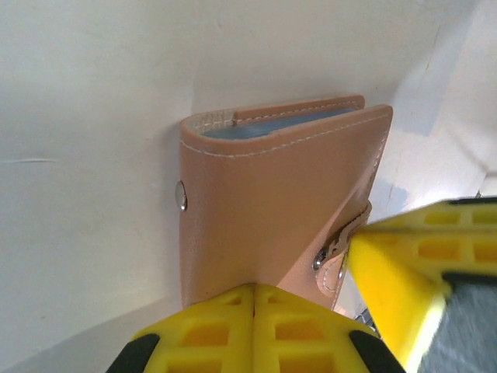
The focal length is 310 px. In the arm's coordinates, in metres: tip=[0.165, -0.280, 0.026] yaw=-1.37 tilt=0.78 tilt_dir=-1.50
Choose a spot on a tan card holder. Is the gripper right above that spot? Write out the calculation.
Tan card holder: pixel (273, 197)
Going straight down, the gripper lands at: (226, 277)
Error right in the picture ~ 0.002 m
Error up in the picture ~ 0.037 m
Picture right, in the arm's axes = (cos(yaw), sin(yaw)) = (cos(-1.37), sin(-1.37)) = (0.199, -0.980)
Picture up, in the arm's axes = (-sin(yaw), cos(yaw)) = (0.980, 0.199)
Move = error right * picture right + error up * picture up = 0.002 * (0.199, -0.980) + 0.037 * (0.980, 0.199) = (0.037, 0.005) m
Goal = tip + move = (0.165, -0.280) + (0.037, 0.005) = (0.202, -0.275) m
Distance to move = sqrt(0.037**2 + 0.005**2) = 0.037 m
Lined up (within 0.02 m)? 0.037 >= 0.02, so no
